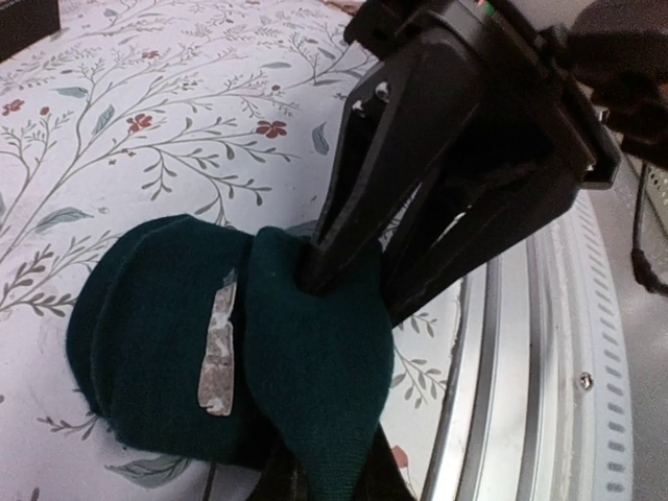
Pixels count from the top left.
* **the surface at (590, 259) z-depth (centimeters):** 20.5
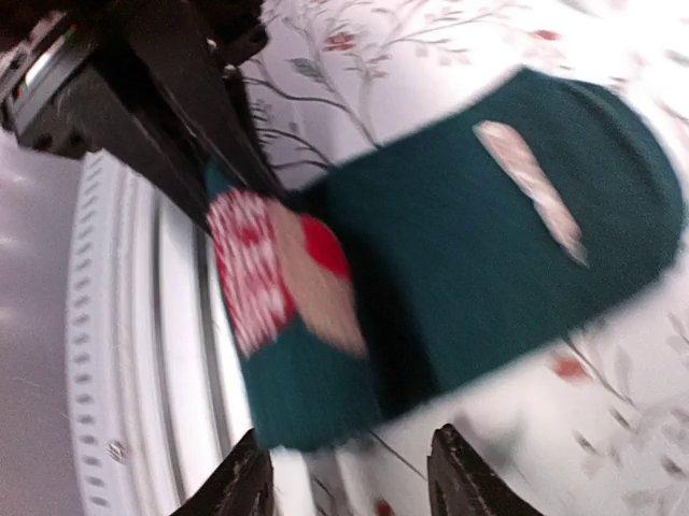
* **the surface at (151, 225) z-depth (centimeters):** 16.6
